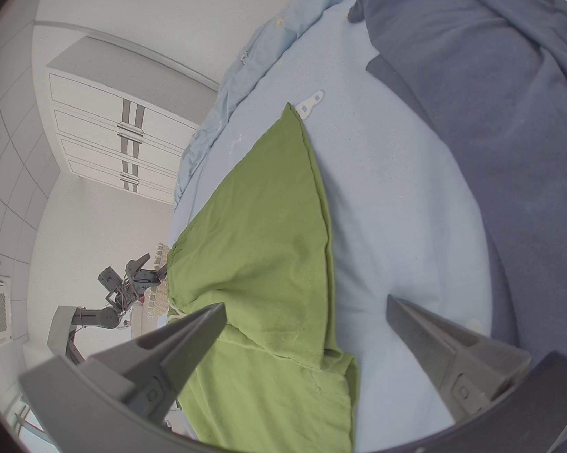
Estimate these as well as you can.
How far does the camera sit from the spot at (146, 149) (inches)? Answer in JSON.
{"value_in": 51.4}

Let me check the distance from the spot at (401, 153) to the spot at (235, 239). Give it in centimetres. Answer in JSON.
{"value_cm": 18.2}

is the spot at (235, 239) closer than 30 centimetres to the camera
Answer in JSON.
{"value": true}

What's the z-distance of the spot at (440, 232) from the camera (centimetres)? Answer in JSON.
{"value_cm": 6.5}

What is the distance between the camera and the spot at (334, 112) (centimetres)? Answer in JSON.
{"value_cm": 14.2}

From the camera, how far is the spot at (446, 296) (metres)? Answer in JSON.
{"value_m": 0.057}

